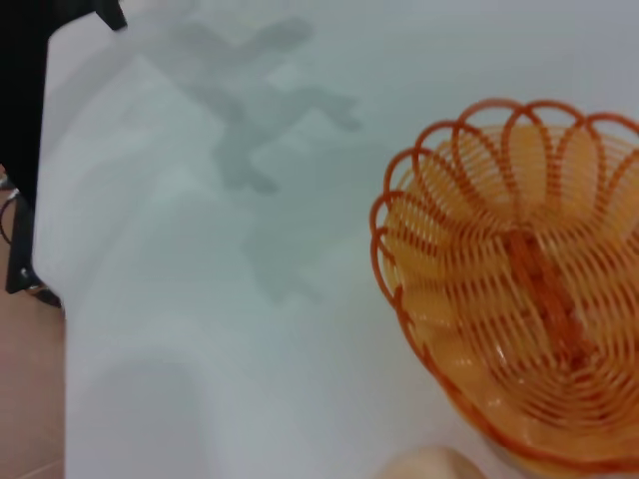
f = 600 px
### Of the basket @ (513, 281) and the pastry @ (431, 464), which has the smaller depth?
That would be the pastry.

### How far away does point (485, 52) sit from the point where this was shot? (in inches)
It's 18 inches away.

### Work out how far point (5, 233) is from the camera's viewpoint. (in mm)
I'd say 1683 millimetres.

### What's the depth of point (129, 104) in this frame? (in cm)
It's roughly 53 centimetres from the lens.

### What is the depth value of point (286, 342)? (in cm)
Somewhere near 32 centimetres.

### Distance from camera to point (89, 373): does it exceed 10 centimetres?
Yes.

